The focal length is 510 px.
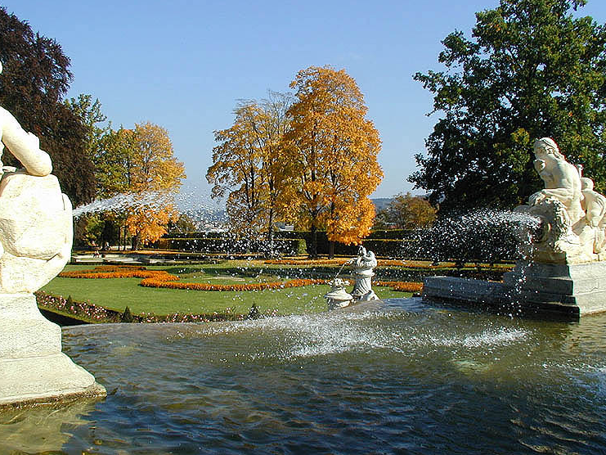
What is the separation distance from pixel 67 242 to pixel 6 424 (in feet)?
4.77

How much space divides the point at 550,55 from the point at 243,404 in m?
20.2

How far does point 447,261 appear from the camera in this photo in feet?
87.6

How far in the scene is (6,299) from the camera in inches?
158

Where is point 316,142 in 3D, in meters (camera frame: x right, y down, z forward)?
(0.77, -4.66, 28.34)

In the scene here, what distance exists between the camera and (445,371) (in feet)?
17.8

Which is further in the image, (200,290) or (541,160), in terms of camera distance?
(200,290)

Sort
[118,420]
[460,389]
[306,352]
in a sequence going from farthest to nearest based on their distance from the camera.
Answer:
[306,352], [460,389], [118,420]

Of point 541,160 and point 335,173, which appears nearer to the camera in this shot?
point 541,160

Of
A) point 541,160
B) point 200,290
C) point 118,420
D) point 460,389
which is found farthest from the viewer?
point 200,290

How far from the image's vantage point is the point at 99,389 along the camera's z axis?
444 cm

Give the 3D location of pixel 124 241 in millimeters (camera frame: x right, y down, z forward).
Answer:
(-14780, 1186, 42697)

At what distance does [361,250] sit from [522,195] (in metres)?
11.5

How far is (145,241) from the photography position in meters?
41.6

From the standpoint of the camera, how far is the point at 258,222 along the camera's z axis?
33.6 m

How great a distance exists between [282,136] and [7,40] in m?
15.2

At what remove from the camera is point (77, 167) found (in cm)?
2599

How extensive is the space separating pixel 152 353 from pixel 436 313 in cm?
511

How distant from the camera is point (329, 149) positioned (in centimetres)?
2810

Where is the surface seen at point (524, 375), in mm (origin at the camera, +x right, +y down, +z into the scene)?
(2274, 1514, 5276)

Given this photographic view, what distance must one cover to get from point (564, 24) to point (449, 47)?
4572 mm

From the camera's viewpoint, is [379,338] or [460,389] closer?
[460,389]

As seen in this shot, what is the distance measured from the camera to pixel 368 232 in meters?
27.8
